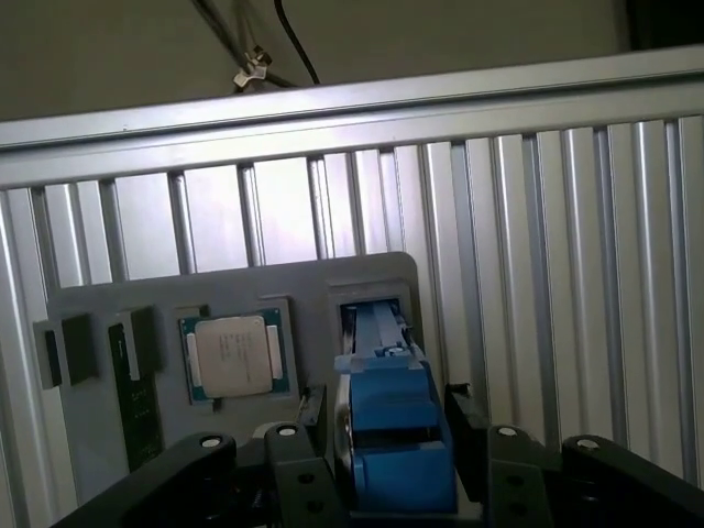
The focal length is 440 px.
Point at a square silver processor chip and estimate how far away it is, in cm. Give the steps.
Position in the image: (233, 349)
Endpoints: (229, 318), (238, 395)
Size in pixels = sqrt((238 - 229)**2 + (395 - 318)**2) = 78 px
True size ~ 4.2 cm
Depth = focal length * true size / size in pixels = 440 * 4.2 / 78 = 23.7 cm
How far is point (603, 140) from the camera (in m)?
0.258
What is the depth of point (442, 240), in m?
0.256
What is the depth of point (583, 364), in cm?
25.7
